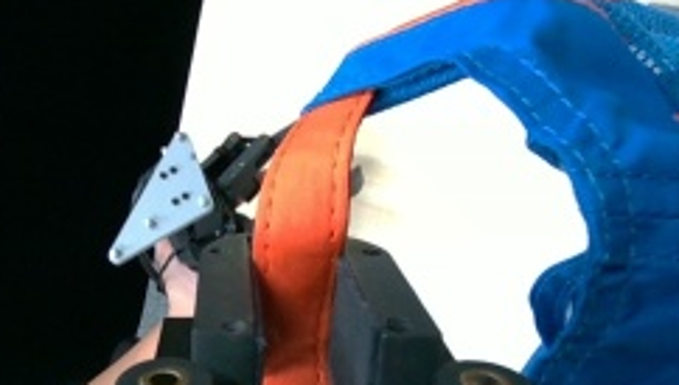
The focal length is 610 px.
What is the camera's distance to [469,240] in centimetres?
41.9

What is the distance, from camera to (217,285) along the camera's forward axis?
0.300ft

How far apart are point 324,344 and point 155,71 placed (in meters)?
1.246

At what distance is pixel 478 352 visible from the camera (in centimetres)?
40.8

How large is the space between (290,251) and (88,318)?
1.365 metres

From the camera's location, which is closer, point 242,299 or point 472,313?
point 242,299

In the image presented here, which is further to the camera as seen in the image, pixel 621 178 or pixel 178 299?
pixel 178 299

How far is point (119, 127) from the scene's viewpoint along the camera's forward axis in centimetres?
123.6

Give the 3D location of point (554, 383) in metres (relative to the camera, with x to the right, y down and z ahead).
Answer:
(0.038, 0.035, 0.116)

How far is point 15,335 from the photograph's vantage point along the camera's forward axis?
1197 millimetres

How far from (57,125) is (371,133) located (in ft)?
2.895

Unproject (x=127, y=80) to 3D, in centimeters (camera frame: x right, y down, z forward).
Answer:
(-43.5, -23.2, 122.3)

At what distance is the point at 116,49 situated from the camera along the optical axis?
118.8 centimetres

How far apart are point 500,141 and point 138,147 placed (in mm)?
1023

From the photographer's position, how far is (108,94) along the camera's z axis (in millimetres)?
1200

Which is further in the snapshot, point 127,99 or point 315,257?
point 127,99

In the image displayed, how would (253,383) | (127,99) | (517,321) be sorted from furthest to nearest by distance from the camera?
(127,99), (517,321), (253,383)

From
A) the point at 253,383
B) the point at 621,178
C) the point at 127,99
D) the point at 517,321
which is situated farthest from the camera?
the point at 127,99

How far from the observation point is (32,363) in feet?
4.089

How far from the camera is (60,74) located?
1118 mm

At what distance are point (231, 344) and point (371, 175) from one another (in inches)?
15.79

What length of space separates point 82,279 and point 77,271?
0.028 meters

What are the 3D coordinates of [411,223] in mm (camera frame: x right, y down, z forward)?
(49, 23, 448)
